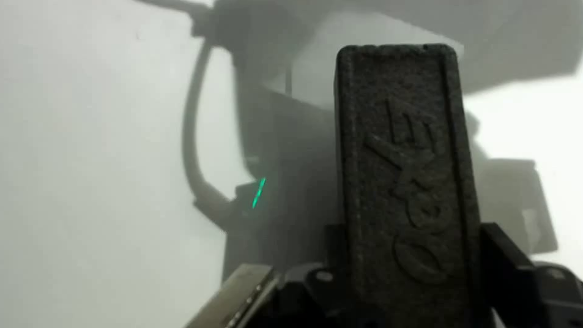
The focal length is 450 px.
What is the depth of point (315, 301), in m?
0.112
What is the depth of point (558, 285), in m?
0.120
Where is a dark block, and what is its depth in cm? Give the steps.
Position in the image: (405, 183)
Edges: (344, 204), (474, 187)
Span in pixels = √((474 − 344)² + (204 − 187)²) = 131 px
Actual span ≈ 4.7 cm
Depth = focal length × actual span / span in pixels = 450 × 4.7 / 131 = 16.1 cm
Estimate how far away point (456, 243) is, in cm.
15.4
